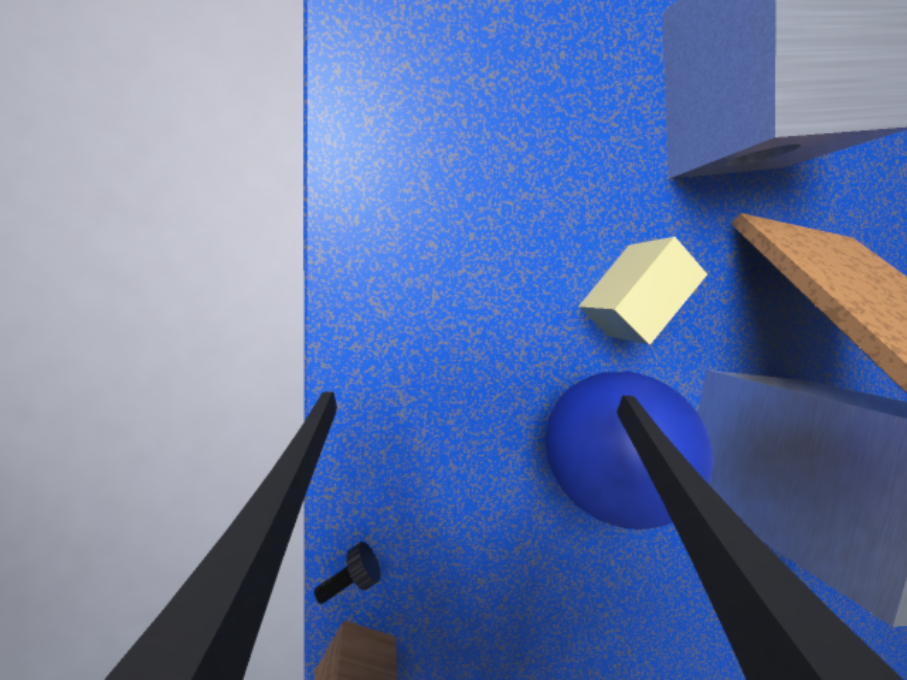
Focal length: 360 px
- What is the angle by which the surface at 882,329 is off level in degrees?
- 48 deg.
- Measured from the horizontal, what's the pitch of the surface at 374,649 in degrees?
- 90 deg.
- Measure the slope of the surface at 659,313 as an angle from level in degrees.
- 0 deg.
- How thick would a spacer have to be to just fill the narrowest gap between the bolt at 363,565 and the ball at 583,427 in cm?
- 9.5 cm.
